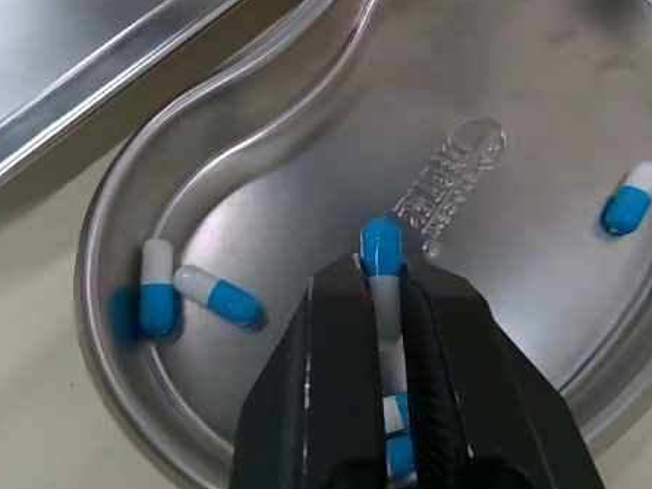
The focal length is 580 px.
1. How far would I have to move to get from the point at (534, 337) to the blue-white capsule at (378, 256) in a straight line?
About 1.8 inches.
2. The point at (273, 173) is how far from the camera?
About 5.6 inches.
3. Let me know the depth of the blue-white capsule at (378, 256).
About 4.3 inches.
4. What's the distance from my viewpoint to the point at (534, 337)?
About 5.1 inches.
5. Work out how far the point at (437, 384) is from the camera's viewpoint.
About 2.8 inches.
